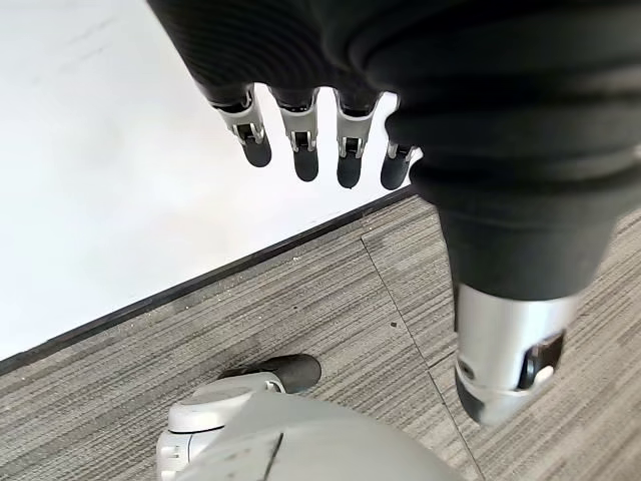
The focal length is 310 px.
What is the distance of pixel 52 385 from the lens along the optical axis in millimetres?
490

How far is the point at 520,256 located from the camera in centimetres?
6.2

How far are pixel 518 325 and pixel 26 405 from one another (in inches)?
26.81

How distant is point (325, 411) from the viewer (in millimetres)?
158

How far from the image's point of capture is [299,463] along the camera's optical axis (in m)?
0.13

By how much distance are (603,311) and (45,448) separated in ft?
3.71

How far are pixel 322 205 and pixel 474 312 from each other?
44.1 cm

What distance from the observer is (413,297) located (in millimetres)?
653

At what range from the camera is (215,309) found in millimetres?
563

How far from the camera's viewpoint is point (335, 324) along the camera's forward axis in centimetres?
60.5

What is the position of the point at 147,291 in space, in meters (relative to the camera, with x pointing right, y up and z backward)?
(-0.267, -0.049, -0.468)

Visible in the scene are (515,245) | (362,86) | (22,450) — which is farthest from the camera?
(22,450)

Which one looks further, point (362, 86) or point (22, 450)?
point (22, 450)

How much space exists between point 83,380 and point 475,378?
61.8 cm

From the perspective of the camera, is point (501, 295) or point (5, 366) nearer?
point (501, 295)

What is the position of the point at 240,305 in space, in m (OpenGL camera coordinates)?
(-0.159, -0.086, -0.574)

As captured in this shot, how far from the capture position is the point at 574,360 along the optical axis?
0.70 metres

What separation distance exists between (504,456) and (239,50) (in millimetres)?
790

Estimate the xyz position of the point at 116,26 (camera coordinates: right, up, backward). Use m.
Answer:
(-0.161, 0.177, -0.240)

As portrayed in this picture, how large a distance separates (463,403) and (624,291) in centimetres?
97.5

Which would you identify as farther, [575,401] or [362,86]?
[575,401]

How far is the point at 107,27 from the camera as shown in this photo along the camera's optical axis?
237mm

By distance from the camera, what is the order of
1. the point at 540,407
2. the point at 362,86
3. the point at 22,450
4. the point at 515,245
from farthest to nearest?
the point at 540,407 > the point at 22,450 > the point at 362,86 > the point at 515,245
